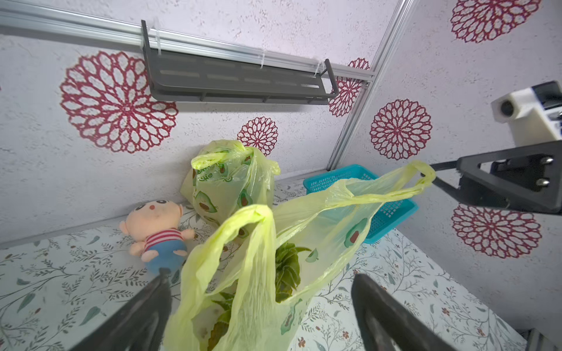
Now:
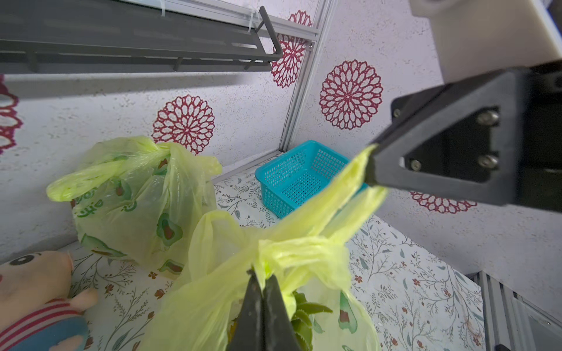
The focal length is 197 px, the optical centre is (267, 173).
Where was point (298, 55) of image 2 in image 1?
[354, 91]
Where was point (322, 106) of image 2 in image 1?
[372, 136]
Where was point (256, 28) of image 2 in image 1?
[320, 73]
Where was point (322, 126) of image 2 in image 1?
[370, 153]
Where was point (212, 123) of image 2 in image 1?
[276, 138]
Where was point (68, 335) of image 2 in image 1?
[178, 251]
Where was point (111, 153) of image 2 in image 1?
[220, 147]
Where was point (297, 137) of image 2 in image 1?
[345, 160]
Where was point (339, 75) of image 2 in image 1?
[391, 110]
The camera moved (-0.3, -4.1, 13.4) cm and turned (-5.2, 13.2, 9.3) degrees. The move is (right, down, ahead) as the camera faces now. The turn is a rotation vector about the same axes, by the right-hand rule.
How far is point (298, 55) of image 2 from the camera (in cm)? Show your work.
Same point in image 1: (354, 91)
Lens distortion: small, but non-square pixels can throw off triangulation
Estimated depth ≈ 64.0 cm
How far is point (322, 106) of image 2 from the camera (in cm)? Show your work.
Same point in image 1: (372, 136)
Lens distortion: small
With the camera's turn undone = (372, 136) rotated by (5.2, -13.2, -9.3) degrees = (313, 109)
Shift in x = 313 − 322 = -9 px, too small to triangulate
Estimated depth ≈ 73.4 cm
